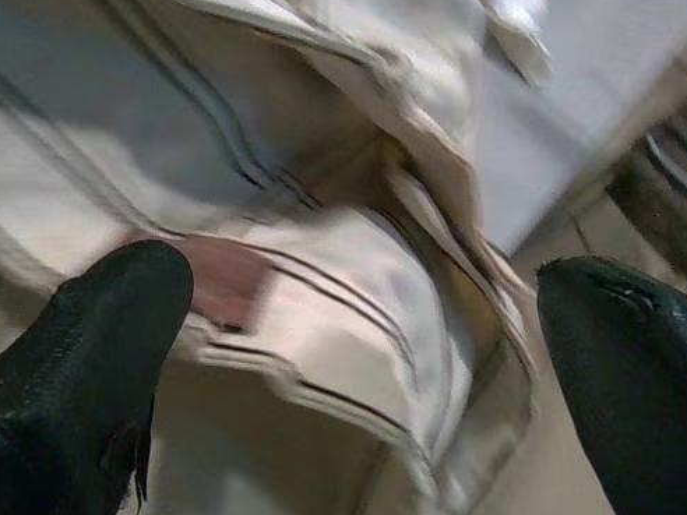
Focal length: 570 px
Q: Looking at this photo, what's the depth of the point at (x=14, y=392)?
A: The estimated depth of the point at (x=14, y=392) from the camera is 6.0 cm.
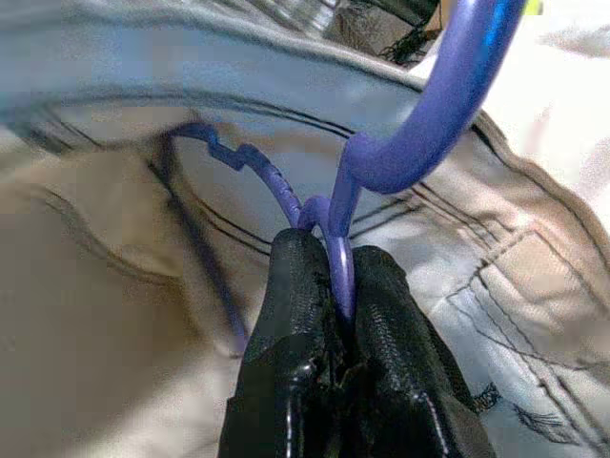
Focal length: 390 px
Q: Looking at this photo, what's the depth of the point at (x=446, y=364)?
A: The estimated depth of the point at (x=446, y=364) from the camera is 6.4 cm.
